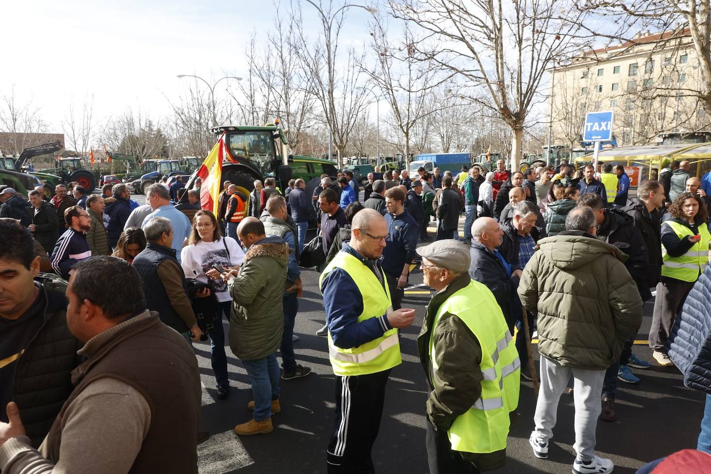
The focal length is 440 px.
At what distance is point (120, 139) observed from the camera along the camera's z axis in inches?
1961

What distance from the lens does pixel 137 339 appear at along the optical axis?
1.64 meters

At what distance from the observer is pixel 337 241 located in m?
4.47

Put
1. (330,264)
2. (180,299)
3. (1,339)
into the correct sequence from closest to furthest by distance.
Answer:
(1,339) → (330,264) → (180,299)

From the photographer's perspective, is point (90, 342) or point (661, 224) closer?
point (90, 342)

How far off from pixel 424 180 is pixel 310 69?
10.6 metres

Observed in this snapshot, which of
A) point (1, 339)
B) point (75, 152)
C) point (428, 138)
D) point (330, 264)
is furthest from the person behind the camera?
point (428, 138)

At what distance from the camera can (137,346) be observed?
1.61 metres

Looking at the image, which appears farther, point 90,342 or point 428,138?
point 428,138

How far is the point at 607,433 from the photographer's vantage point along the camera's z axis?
3607 mm

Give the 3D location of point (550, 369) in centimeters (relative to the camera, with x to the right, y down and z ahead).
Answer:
(144, 98, 326)

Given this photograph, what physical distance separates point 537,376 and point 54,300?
426 centimetres

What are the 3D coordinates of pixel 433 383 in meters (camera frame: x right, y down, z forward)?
(0.43, 0.80, 2.43)

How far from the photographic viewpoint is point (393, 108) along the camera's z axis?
2222 cm

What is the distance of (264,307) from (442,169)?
31.3 meters

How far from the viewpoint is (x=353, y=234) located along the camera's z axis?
2.84 metres

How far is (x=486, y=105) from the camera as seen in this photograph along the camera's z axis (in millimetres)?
13977

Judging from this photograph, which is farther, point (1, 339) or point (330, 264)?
point (330, 264)

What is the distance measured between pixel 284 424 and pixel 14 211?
279 inches

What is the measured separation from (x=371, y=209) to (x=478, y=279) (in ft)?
5.10

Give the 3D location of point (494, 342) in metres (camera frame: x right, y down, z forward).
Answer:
(0.71, 0.54, 2.28)

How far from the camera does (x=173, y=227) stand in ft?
17.8

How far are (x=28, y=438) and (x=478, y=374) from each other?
6.20ft
